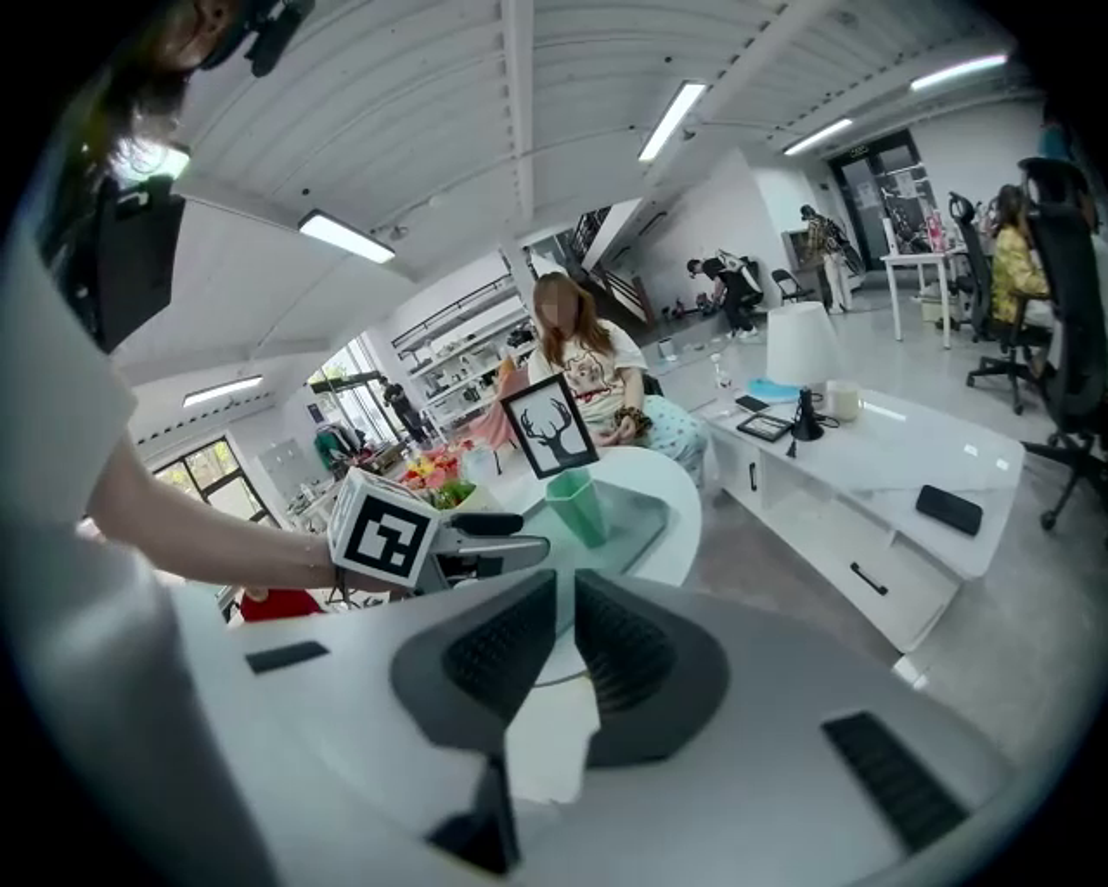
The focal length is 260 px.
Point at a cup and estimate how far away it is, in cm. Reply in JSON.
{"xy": [573, 506], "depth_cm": 30.4}
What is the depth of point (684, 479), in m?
0.38
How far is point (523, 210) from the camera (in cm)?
278.3
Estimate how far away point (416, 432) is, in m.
4.01
